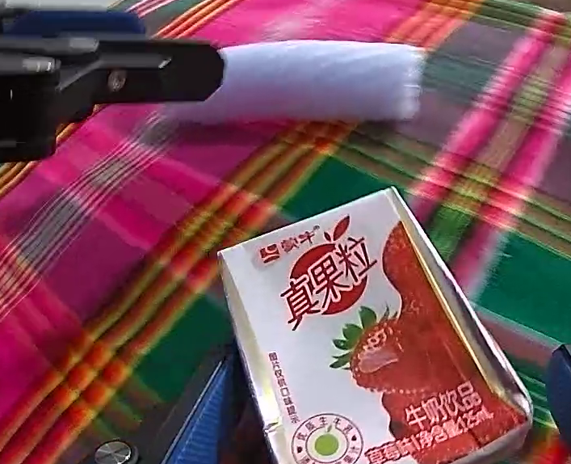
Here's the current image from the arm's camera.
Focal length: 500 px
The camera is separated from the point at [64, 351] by 16.7 cm.
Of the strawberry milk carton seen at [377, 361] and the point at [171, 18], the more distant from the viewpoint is the point at [171, 18].
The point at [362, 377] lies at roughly 10.6 cm from the camera.
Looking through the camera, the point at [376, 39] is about 24.8 cm away.
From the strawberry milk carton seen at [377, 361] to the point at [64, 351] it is 11.9 cm.
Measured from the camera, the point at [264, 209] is 18.8 cm away.
